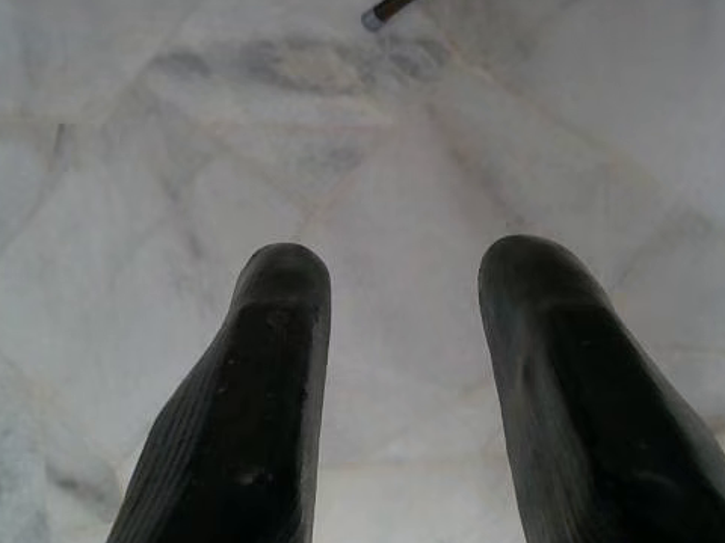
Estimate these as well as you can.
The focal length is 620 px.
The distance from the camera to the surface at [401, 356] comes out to 67 centimeters.
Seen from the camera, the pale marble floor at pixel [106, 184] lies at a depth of 79 centimeters.
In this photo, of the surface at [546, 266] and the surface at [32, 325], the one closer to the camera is the surface at [546, 266].
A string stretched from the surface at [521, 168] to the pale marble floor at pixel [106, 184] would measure 52 centimeters.
